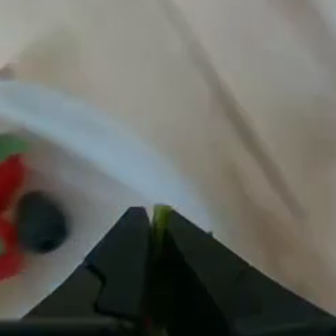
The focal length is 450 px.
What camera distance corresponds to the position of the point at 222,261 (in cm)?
7.8

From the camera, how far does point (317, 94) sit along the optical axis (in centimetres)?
16.8

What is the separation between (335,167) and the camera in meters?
0.169

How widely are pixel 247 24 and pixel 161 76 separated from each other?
0.038m

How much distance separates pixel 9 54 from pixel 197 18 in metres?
0.090

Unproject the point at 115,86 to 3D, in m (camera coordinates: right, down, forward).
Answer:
(-0.022, -0.035, 0.189)

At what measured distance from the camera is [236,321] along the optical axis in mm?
60

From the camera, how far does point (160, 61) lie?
0.183m

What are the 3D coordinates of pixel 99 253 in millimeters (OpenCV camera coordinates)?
(-12, 15, 79)

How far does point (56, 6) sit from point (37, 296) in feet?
0.441

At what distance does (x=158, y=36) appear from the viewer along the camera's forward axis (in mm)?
182

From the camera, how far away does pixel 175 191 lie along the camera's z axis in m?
0.186

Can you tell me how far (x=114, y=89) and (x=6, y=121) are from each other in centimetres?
5.6

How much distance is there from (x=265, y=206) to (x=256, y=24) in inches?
2.69

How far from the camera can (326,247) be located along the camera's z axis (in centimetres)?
17.3

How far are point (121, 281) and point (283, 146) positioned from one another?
0.118 metres

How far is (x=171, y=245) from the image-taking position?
87 mm

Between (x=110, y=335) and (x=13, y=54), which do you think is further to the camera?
(x=13, y=54)

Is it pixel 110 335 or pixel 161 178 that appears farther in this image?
pixel 161 178

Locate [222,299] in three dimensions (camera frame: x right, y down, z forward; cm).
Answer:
(0.7, 1.8, 6.6)
